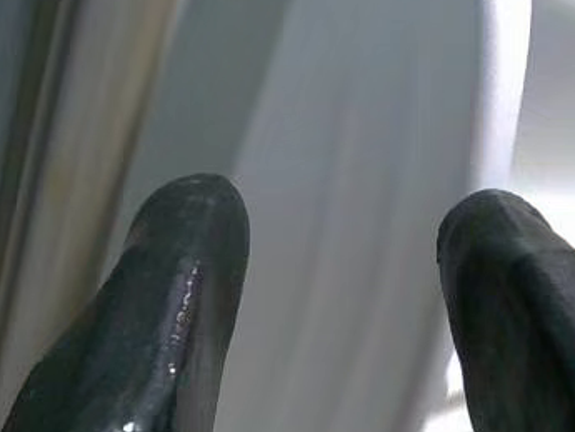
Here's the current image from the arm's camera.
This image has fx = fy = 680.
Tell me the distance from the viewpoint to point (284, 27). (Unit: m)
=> 0.144 m from the camera.
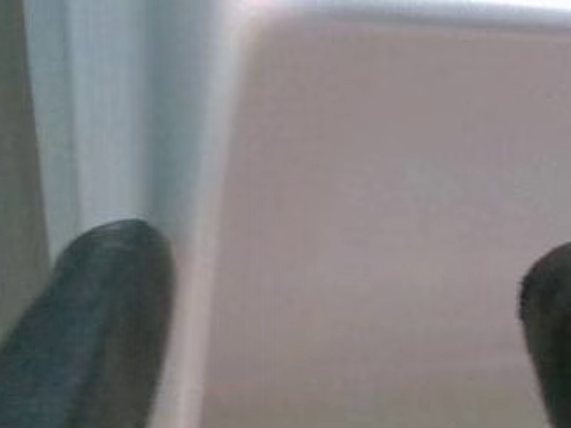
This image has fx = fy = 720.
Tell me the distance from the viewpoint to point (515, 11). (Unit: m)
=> 0.116 m from the camera.
